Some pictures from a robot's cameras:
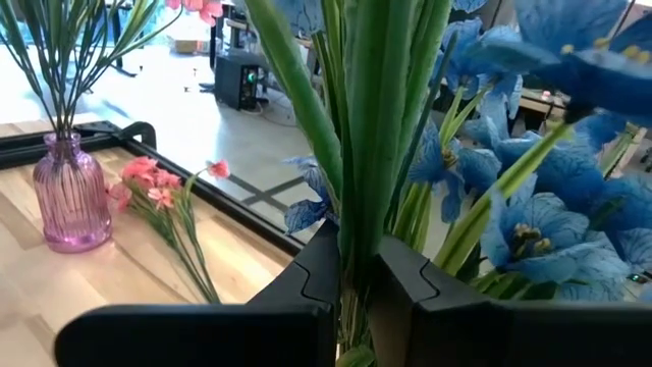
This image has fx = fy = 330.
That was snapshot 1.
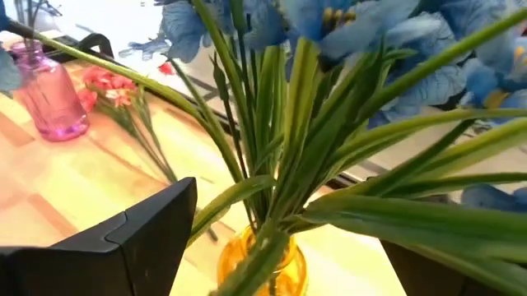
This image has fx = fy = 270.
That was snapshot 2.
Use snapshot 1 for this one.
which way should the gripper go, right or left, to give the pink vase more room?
Right
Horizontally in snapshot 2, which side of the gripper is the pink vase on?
Left
